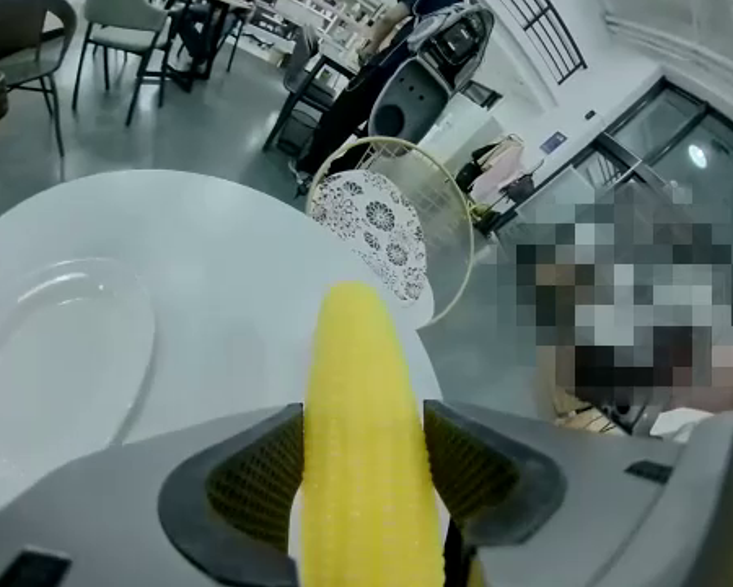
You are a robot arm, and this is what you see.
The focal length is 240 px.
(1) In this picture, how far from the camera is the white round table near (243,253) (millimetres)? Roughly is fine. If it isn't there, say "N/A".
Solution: 230 mm
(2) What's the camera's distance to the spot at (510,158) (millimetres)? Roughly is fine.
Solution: 3384 mm
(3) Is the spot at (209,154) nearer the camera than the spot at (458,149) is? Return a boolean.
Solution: true
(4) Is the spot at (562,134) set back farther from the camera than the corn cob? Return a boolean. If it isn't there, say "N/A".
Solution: true
